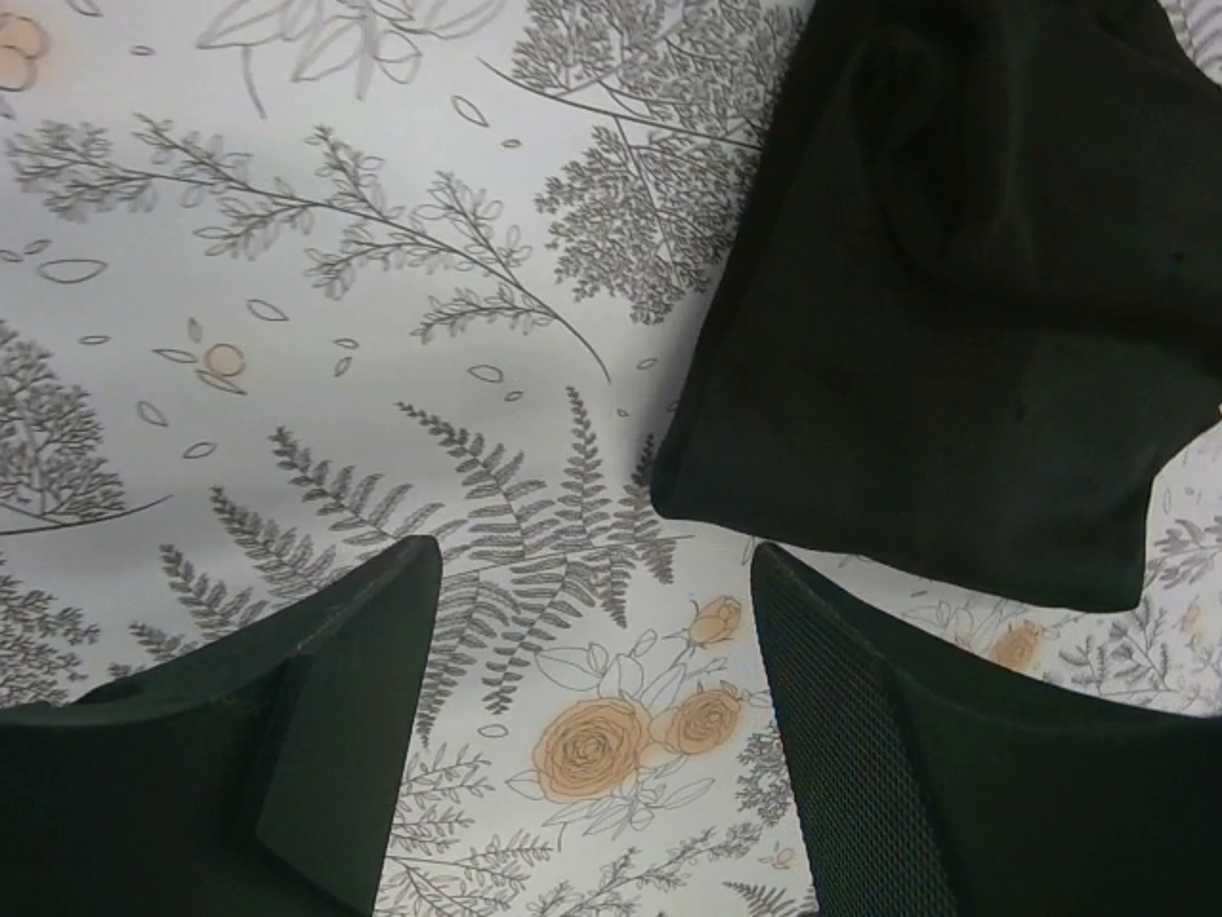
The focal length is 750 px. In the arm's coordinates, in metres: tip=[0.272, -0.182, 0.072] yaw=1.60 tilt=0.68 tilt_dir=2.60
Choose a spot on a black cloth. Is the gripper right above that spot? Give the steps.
Black cloth: pixel (957, 358)
Going straight down, the gripper lands at: (507, 473)
Gap right in the image ≈ 0.120 m
Gap up in the image ≈ 0.028 m
Image right, in the arm's axes = (cos(yaw), sin(yaw)) = (cos(1.60), sin(1.60)) = (-0.029, 1.000)
Image up, in the arm's axes = (-sin(yaw), cos(yaw)) = (-1.000, -0.029)
Move = gap right × image right + gap up × image up = 0.120 × (-0.029, 1.000) + 0.028 × (-1.000, -0.029) = (-0.031, 0.119) m
Goal = tip + move = (0.272, -0.182) + (-0.031, 0.119) = (0.241, -0.063) m
Distance to move = √((-0.031)² + 0.119²) = 0.123 m
Lined up (within 0.02 m)? 0.123 ≥ 0.02, so no
